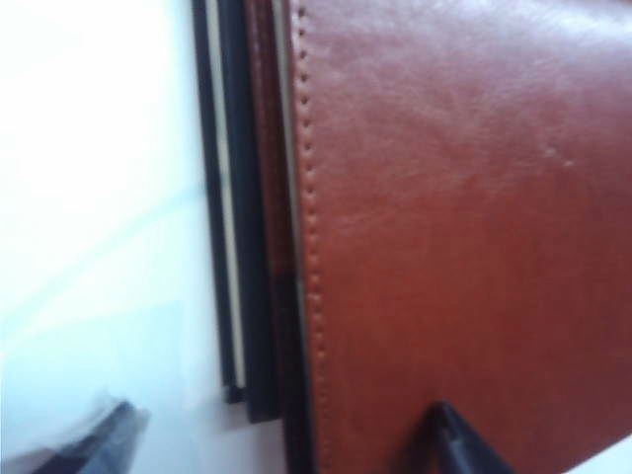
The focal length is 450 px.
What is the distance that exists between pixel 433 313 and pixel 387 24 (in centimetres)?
6.3

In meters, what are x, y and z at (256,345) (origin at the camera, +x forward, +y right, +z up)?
(0.104, -0.016, -0.025)

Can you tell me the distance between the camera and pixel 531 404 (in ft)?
0.39

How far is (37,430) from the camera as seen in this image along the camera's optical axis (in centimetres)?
9.8

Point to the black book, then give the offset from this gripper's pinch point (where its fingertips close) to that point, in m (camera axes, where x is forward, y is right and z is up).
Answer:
(255, 296), offset (0.008, -0.007, 0.024)

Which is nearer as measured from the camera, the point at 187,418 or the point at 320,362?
the point at 320,362

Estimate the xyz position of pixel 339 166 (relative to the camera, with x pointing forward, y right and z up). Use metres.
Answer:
(0.089, 0.003, 0.014)

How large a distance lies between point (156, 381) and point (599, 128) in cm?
13.6

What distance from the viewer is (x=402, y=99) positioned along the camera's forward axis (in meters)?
0.09

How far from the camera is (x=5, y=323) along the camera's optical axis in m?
0.10

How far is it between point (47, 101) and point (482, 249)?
10.4 cm

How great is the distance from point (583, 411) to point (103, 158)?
5.73 inches

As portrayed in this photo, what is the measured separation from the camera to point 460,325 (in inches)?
4.18

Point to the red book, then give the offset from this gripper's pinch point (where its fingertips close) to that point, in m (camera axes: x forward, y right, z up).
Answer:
(463, 218), offset (0.009, 0.042, 0.042)

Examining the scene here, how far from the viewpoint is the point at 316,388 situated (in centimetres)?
9.1

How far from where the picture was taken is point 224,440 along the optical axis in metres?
0.12

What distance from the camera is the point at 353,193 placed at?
0.298 feet

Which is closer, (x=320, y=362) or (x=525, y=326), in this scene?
(x=320, y=362)
